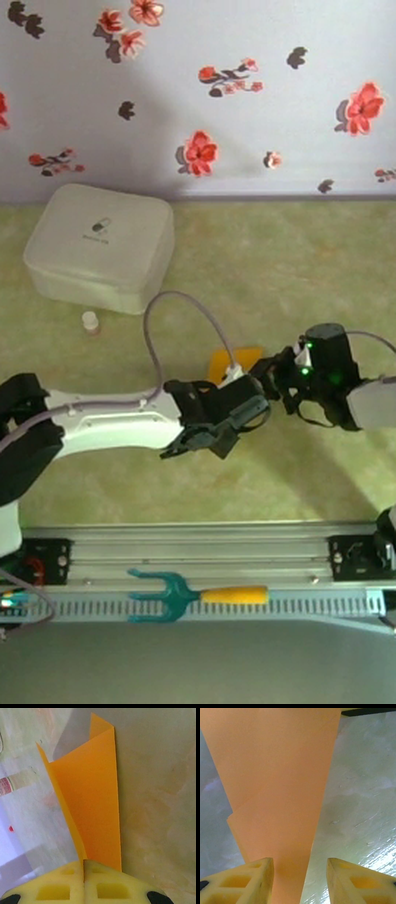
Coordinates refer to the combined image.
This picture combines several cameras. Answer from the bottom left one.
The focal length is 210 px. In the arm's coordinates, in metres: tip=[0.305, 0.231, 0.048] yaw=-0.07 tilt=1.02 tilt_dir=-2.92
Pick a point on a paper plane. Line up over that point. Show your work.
Paper plane: pixel (94, 805)
Where the gripper would land: (140, 835)
Error right in the picture ≈ -0.026 m
Error up in the picture ≈ 0.006 m
Picture right, in the arm's axes = (cos(yaw), sin(yaw)) = (cos(-0.07), sin(-0.07)) = (0.998, -0.070)
Picture up, in the arm's axes = (-sin(yaw), cos(yaw)) = (0.070, 0.998)
Move = error right · picture right + error up · picture up = -0.026 · (0.998, -0.070) + 0.006 · (0.070, 0.998) = (-0.026, 0.008) m
New position = tip + move = (0.305, 0.231) + (-0.026, 0.008) = (0.279, 0.239) m
Length of the move = √((-0.026)² + 0.008²) = 0.027 m
Lined up before moving (within 0.02 m)? 0.027 ≥ 0.02, so no
